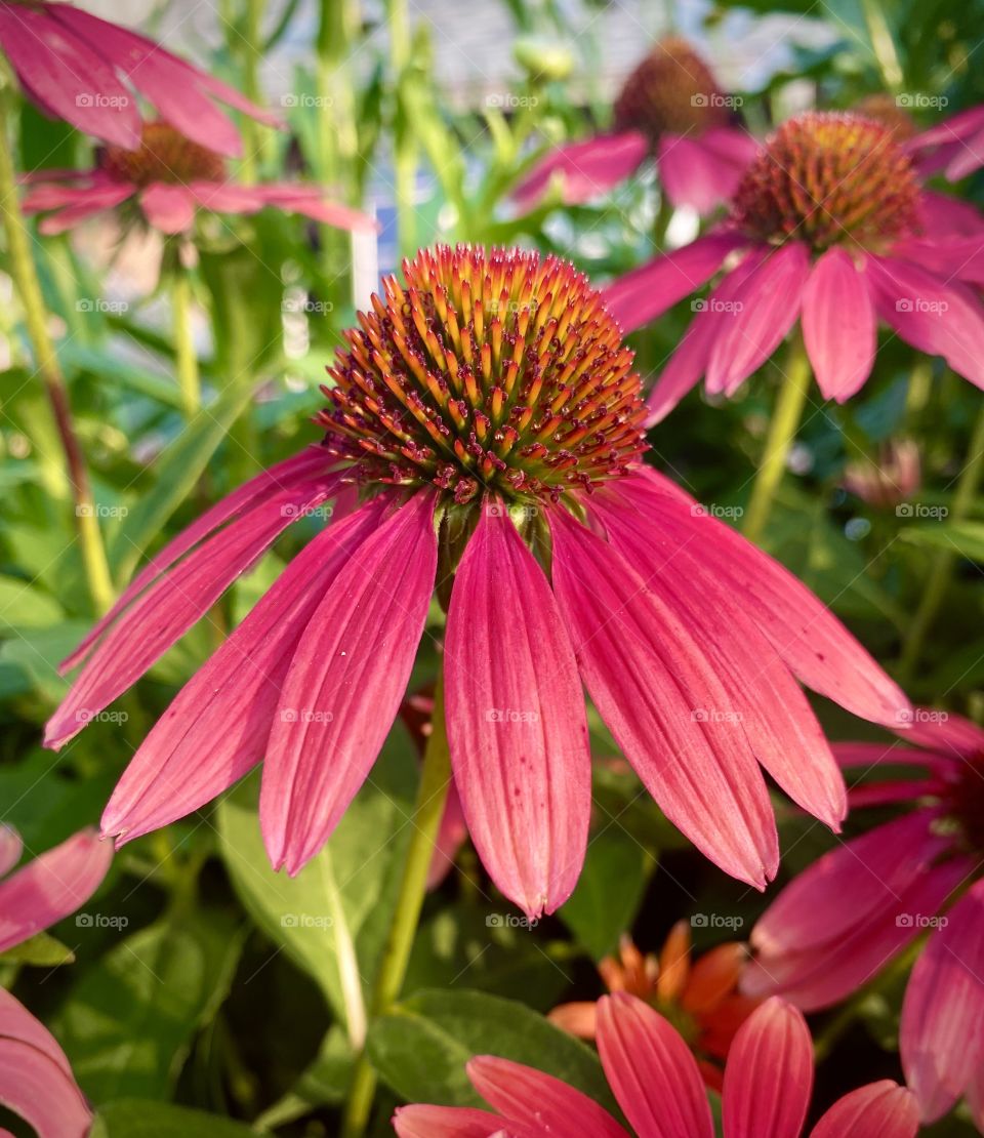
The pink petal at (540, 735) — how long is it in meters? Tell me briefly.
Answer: About 0.038 m, I think.
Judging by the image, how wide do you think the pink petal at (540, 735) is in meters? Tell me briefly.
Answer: Around 0.012 m across.
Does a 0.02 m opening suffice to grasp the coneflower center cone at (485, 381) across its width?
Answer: No
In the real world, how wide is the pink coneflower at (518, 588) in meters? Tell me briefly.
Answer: About 0.074 m, judging by the image.
